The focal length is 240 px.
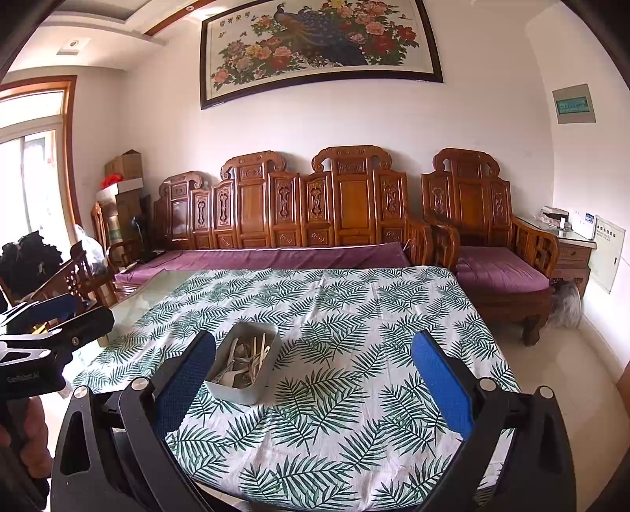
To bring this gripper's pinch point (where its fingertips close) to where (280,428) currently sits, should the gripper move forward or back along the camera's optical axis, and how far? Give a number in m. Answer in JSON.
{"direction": "forward", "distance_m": 0.231}

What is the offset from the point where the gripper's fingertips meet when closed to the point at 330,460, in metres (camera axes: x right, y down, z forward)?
(0.026, 0.272, 0.165)

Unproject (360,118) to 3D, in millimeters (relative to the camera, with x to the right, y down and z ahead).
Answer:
(312, -976, 1378)

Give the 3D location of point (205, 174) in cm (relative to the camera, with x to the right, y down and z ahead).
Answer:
(-87.1, -73.6, 172.4)

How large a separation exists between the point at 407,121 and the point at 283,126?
852 mm

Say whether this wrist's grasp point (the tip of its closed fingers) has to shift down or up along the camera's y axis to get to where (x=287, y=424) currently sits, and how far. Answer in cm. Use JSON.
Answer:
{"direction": "down", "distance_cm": 24.8}

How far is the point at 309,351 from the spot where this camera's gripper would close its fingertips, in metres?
0.45

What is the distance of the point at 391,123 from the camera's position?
1.35 m

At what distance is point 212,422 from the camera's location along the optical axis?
0.36m

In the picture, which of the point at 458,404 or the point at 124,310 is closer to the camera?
the point at 458,404

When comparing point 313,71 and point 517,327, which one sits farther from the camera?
point 313,71

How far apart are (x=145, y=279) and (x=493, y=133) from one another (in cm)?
264.2

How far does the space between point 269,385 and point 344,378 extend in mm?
158

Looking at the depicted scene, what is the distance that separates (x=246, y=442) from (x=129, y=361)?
438 mm

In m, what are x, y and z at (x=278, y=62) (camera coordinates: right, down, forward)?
(-0.254, -1.467, 1.280)

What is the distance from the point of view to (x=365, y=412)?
37.8 centimetres

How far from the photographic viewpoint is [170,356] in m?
0.54

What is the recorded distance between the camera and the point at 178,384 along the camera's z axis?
0.08 metres

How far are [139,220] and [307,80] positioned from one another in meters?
1.70

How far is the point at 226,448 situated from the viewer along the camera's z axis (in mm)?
313

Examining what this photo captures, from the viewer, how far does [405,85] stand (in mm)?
1214

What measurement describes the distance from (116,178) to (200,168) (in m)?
0.87

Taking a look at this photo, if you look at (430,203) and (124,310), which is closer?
(124,310)

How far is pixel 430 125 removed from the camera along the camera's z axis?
129.0 cm

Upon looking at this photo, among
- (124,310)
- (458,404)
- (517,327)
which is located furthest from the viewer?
(517,327)

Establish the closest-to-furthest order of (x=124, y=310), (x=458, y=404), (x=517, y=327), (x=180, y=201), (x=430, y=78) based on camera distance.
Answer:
(x=458, y=404), (x=124, y=310), (x=517, y=327), (x=430, y=78), (x=180, y=201)

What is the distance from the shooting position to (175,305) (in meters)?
0.78
